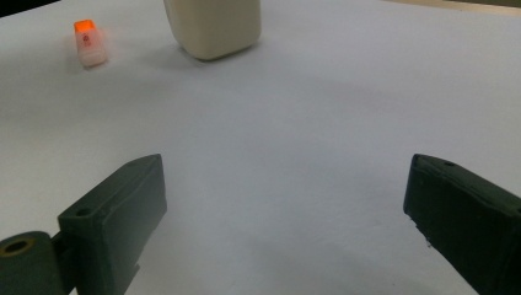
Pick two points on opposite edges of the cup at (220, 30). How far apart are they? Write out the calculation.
Actual size ≈ 9.2 cm
Edge pixels: (171, 30), (261, 30)
Apparent size = 261 - 171 = 90 px
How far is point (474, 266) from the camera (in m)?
0.066
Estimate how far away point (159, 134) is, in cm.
19.4
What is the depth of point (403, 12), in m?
0.320
